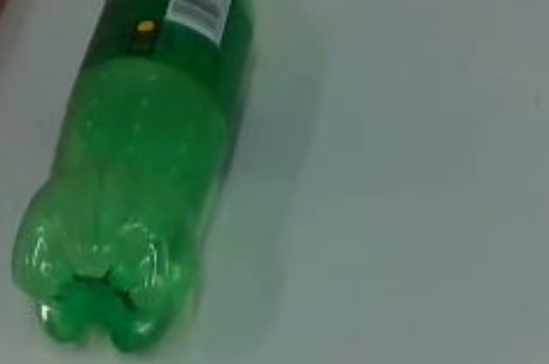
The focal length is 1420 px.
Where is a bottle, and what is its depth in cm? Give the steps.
Position in the image: (106, 243)
Edge pixels: (71, 94), (232, 135)
Size in the image = √((232 - 71)² + (135 - 94)²) = 166 px
Physical size ≈ 6.1 cm
Distance = focal length × physical size / size in the image = 1420 × 6.1 / 166 = 52.2 cm
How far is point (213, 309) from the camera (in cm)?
52.0
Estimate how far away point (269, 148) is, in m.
0.57
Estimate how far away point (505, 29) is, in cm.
61.8
